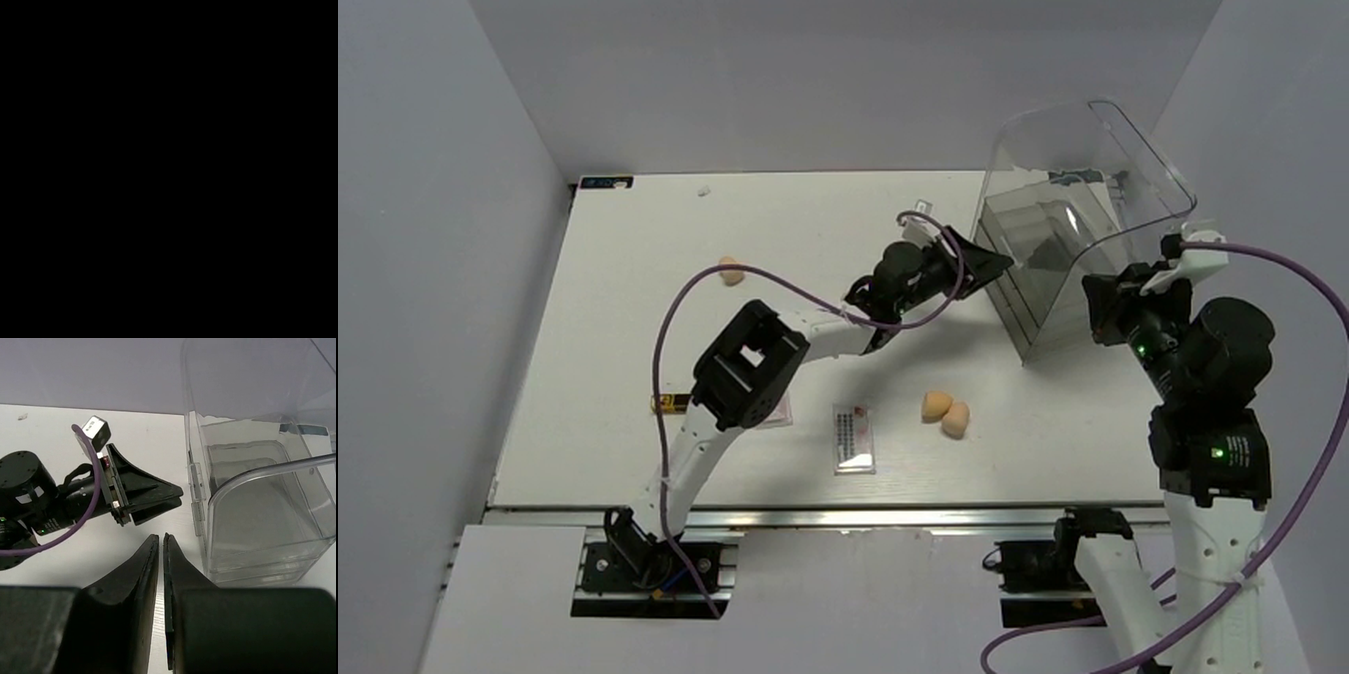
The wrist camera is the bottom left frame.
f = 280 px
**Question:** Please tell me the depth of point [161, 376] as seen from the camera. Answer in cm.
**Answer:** 66.9 cm

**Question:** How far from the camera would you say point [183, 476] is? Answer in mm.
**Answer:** 620 mm

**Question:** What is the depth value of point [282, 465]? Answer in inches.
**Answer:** 8.1 in

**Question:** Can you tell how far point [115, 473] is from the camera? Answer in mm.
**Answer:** 368 mm

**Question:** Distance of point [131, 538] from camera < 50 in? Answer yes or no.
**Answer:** Yes

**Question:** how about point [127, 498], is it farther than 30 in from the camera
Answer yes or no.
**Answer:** No

